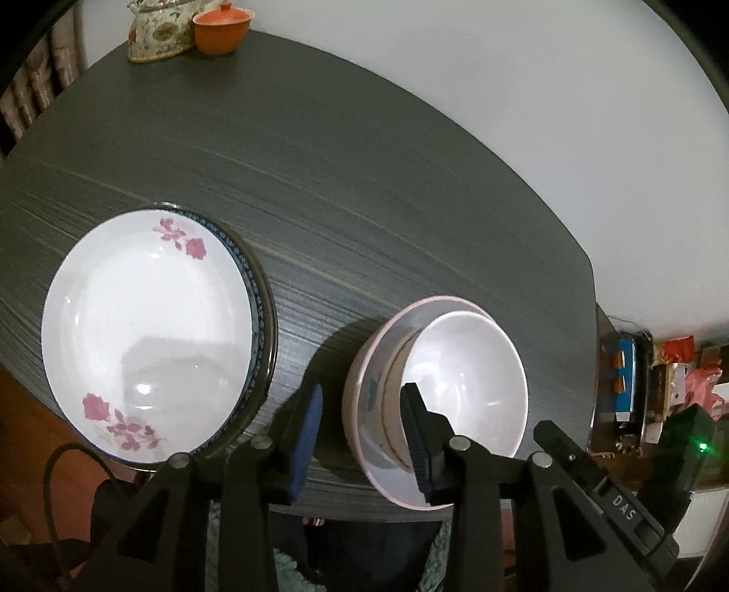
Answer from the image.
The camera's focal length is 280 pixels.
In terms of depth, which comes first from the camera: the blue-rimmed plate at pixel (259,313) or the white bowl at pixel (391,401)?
the white bowl

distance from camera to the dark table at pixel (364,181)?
267 mm

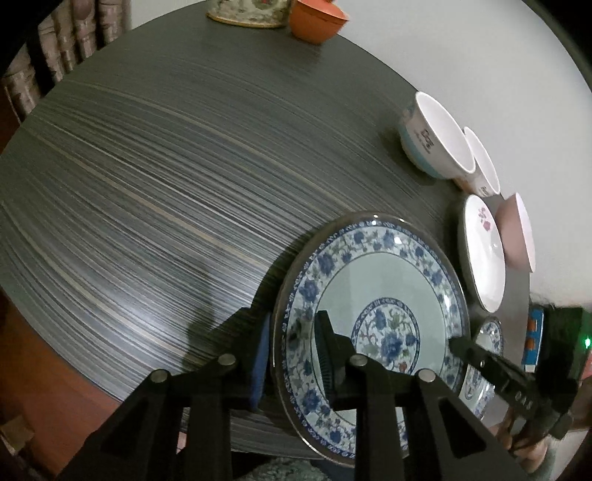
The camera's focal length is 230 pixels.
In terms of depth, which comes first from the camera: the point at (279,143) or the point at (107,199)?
the point at (107,199)

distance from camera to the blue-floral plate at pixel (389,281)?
168 mm

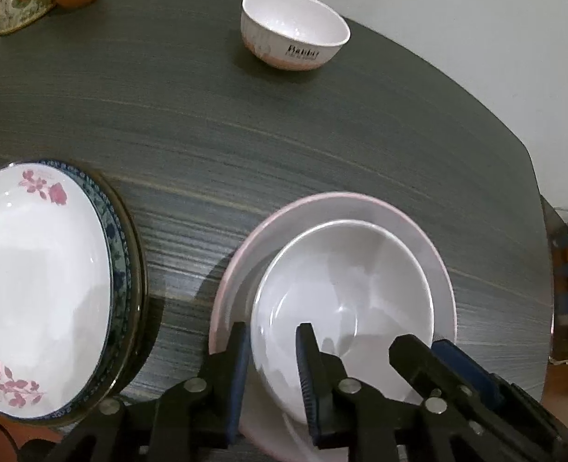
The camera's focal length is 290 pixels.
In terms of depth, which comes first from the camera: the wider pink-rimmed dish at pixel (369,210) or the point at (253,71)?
the wider pink-rimmed dish at pixel (369,210)

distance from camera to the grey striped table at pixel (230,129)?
224 mm

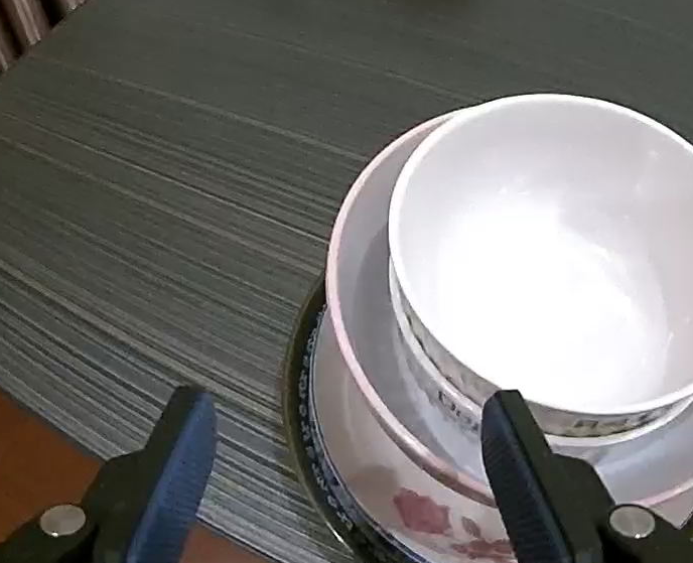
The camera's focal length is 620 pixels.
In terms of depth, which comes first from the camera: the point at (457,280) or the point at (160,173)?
the point at (457,280)

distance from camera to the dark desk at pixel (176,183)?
333 mm

